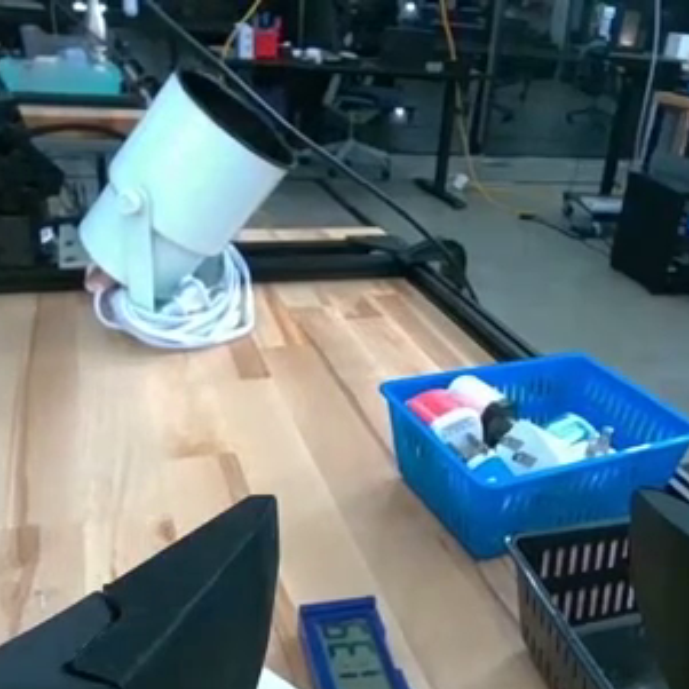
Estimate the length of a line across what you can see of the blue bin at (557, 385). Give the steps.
Real span: about 16.1 cm
Opposite edges: (402, 478), (680, 416)
Apparent span = sqrt((680 - 402)^2 + (478 - 416)^2) = 285 px
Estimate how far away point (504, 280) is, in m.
3.512
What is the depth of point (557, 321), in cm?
307.3
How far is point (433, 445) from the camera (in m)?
0.384
